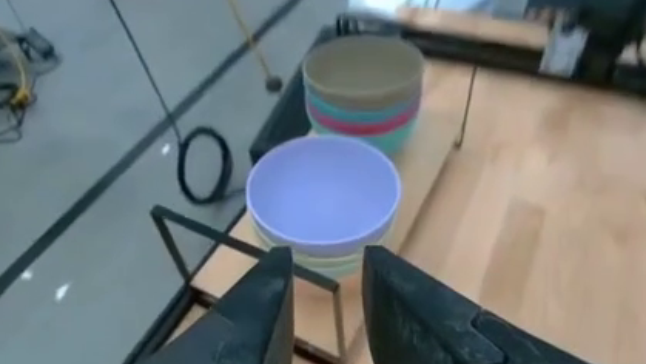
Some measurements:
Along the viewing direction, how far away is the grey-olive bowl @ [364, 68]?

Approx. 0.659 metres

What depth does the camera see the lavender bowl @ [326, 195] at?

Approx. 0.501 metres

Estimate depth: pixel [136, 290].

Approx. 1.608 metres

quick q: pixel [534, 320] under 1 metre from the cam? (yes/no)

Yes

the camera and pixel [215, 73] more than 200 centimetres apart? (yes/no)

Yes

